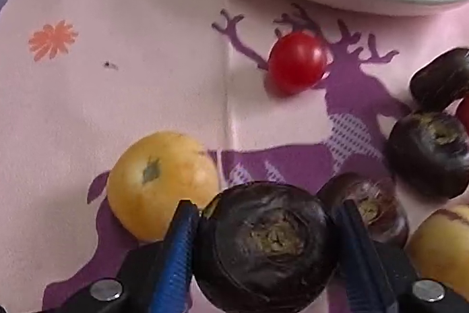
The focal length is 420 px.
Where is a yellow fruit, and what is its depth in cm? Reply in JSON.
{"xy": [164, 184], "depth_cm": 14.4}
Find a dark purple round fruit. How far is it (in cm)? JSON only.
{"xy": [265, 250], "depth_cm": 10.4}
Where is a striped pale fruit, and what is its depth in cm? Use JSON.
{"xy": [455, 251], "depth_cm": 13.6}
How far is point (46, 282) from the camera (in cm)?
14.1
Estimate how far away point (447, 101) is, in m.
0.196
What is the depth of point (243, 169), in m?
0.185
